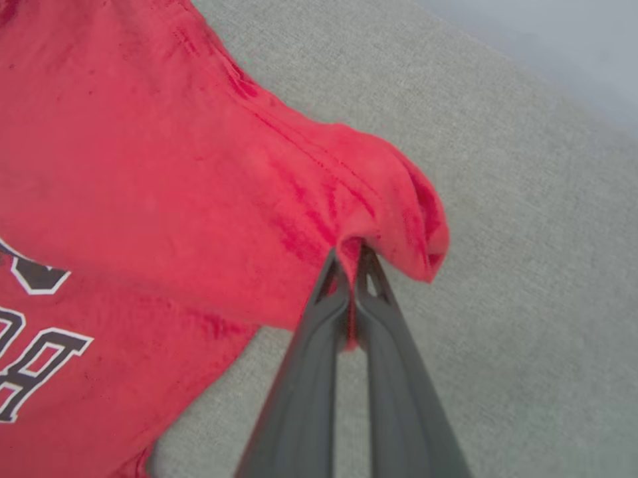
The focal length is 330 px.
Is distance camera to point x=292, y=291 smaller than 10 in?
Yes.
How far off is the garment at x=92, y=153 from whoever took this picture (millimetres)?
199 mm.
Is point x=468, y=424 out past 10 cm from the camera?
Yes.
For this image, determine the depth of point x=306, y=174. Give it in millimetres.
177 mm.
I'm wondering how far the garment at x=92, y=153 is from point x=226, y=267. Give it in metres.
0.107 m.
